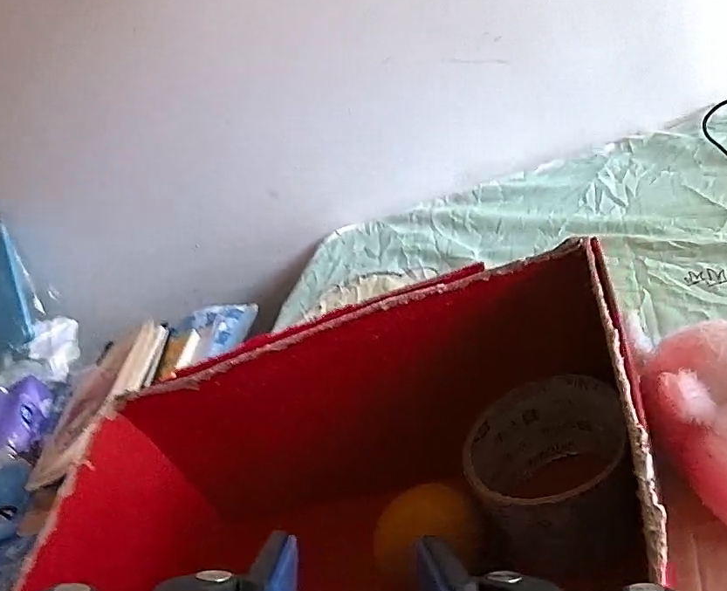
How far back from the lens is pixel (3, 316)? 0.852 m
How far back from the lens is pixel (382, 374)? 0.334 m
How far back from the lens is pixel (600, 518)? 0.260 m
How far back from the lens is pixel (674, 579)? 0.253 m
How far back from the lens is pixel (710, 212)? 0.458 m
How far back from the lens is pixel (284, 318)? 0.657 m
